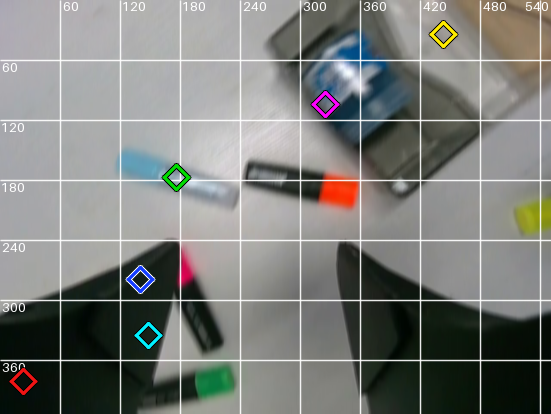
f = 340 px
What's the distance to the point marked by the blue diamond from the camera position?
10.8 cm.
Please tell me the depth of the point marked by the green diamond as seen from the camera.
32.2 cm.
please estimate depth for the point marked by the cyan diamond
11.5 cm.
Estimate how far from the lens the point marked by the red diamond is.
6.1 cm.
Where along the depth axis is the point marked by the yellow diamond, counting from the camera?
30.9 cm.
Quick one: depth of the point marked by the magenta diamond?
27.2 cm.
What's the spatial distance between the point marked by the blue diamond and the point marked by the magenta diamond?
21.4 cm.
